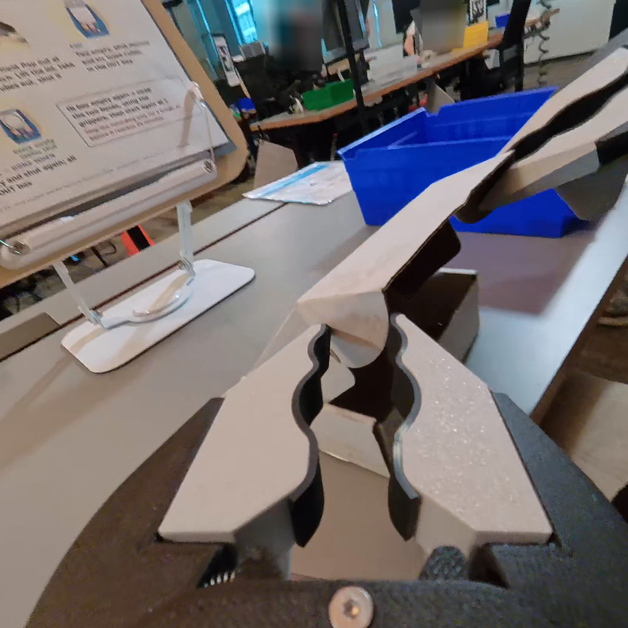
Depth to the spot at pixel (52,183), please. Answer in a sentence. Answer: Its depth is about 366mm.
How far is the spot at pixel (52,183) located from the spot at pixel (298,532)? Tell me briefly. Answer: roughly 399mm
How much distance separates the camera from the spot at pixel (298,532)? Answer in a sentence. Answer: It's 69mm away.
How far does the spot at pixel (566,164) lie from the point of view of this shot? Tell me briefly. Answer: About 188mm.
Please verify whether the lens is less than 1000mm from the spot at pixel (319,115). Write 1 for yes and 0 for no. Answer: 0
